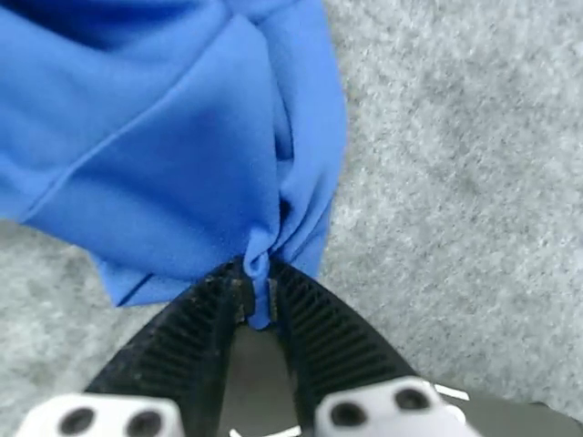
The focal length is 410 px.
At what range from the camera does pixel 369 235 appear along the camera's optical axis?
0.445ft

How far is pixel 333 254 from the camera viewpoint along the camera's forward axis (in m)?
0.13

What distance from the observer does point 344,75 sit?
12.2cm

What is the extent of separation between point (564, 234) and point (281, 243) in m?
0.11

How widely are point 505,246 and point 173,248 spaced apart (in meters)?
0.12

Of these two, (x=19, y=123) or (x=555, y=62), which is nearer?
(x=19, y=123)

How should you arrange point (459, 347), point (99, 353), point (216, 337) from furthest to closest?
point (459, 347) > point (99, 353) > point (216, 337)

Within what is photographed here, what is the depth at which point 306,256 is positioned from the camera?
0.421ft

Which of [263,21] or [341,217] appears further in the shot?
[341,217]

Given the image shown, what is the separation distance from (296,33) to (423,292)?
9.5 cm

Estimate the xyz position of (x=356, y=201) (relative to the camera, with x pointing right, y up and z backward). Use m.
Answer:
(0.022, 0.004, -0.132)

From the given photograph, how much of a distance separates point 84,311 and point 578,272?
6.99 inches

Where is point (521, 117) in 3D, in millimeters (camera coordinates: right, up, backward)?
(78, 32, -138)

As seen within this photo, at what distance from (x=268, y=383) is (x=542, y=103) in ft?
0.42

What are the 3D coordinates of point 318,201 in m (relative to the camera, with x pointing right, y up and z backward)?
(0.009, 0.003, -0.121)

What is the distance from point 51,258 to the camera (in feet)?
0.37

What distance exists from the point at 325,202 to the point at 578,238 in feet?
0.35

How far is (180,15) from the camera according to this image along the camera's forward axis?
10.4cm

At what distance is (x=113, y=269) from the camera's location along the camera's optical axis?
11.6cm

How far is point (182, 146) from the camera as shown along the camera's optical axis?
108 millimetres

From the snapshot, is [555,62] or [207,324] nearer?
[207,324]

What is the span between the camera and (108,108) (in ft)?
0.34

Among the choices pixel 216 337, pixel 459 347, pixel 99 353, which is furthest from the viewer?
pixel 459 347
